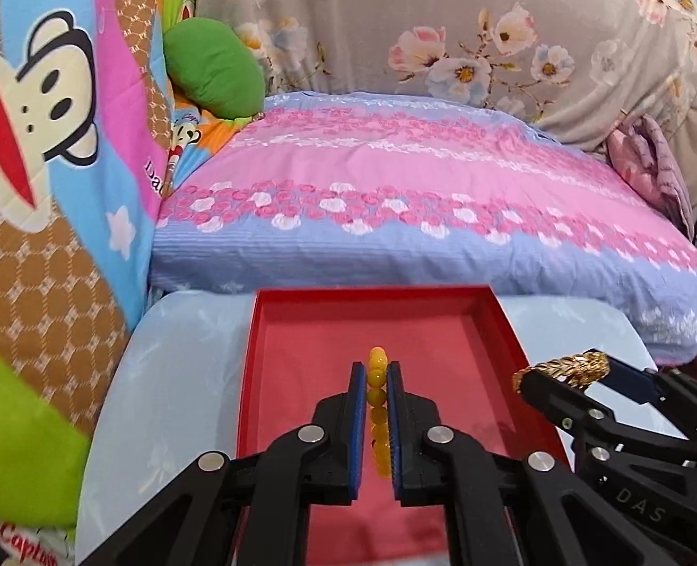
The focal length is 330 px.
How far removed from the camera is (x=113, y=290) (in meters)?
0.282

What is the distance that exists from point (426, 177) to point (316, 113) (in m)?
0.438

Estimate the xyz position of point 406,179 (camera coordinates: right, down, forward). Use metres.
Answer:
(0.096, -0.175, 0.526)

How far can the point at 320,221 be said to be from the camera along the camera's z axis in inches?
16.28

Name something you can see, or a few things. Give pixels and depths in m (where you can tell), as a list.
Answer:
- green cushion [214,69]: 0.590 m
- monkey-print blanket [30,154]
- open red box [290,345]: 0.316 m
- yellow bead bracelet [376,408]
- bangle [572,366]

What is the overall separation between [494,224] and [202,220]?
0.415 meters

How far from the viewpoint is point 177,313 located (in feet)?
1.115

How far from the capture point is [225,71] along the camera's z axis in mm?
614

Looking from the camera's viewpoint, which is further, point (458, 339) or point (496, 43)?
point (496, 43)

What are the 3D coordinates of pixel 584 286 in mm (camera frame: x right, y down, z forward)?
(352, 5, 397)

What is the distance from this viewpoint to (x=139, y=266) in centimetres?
34.6

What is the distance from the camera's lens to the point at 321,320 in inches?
13.16

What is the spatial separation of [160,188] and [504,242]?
1.624 feet

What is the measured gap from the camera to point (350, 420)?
0.281ft

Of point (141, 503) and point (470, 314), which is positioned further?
point (470, 314)

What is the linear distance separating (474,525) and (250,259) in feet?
1.243

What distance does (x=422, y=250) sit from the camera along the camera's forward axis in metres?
0.392

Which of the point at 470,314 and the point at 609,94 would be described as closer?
the point at 470,314
